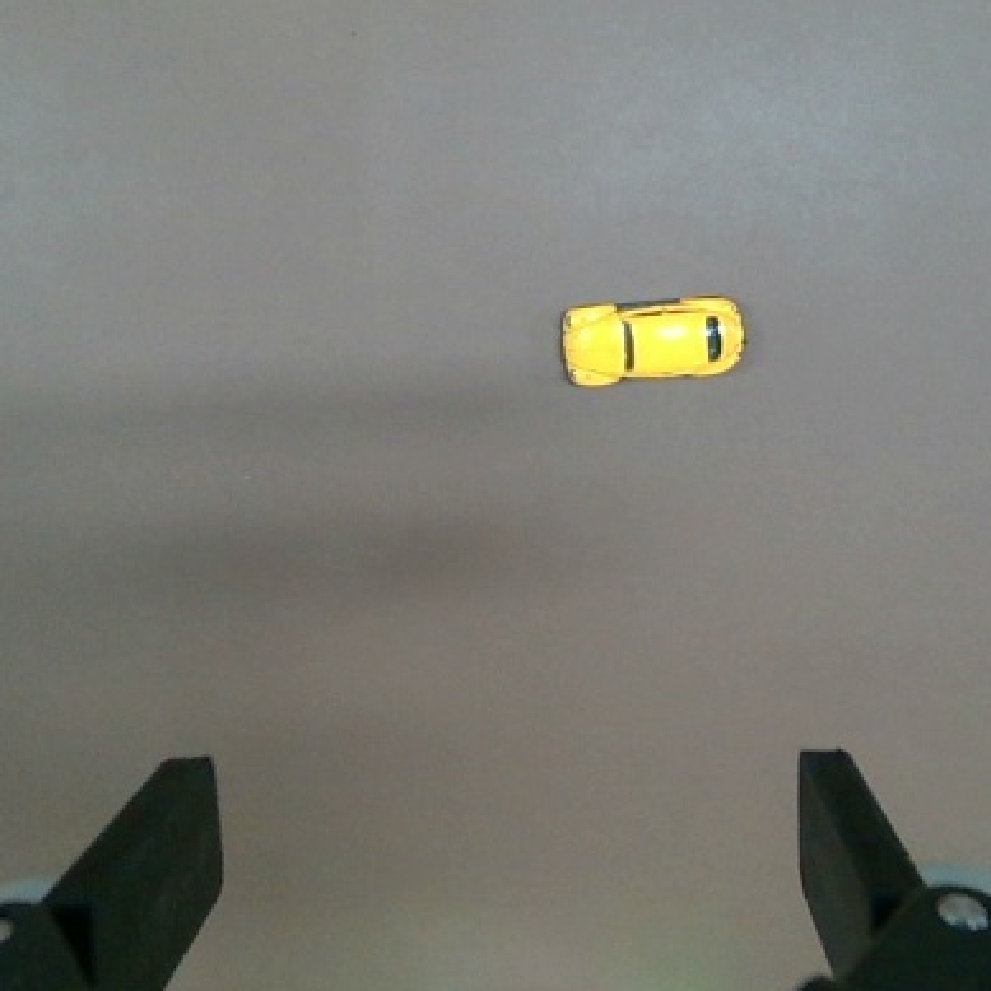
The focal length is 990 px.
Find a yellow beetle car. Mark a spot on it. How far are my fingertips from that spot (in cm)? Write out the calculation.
Where the fingertips would meet: pixel (511, 768), depth ~ 16.4 cm
Yellow beetle car: pixel (653, 340), depth ~ 56.5 cm
Forward = object depth - fingertip depth = 56.5 - 16.4 = 40.1 cm
Right of the fingertips ~ 5.5 cm
Down from the fingertips ~ -9.9 cm
Distance = sqrt(forward**2 + right**2 + down**2) = sqrt(40.1**2 + 5.5**2 + (-9.9)**2) = 41.7 cm
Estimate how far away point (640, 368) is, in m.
0.571
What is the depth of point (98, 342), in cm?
60.5
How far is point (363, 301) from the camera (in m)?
0.600
